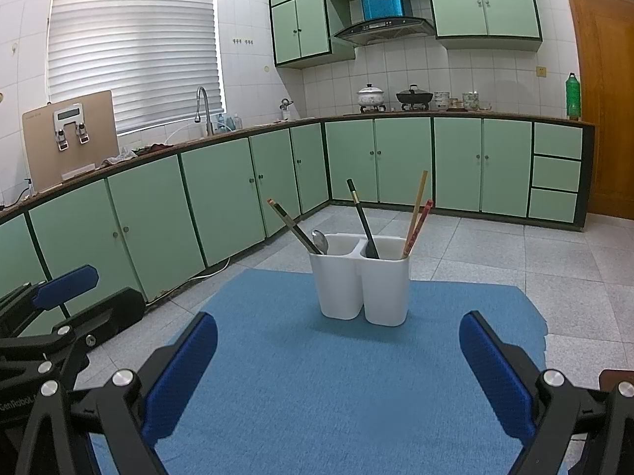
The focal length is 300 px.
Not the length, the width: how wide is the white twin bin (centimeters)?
14.0
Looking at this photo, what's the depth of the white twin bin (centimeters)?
44.2
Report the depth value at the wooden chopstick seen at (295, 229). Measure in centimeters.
42.2
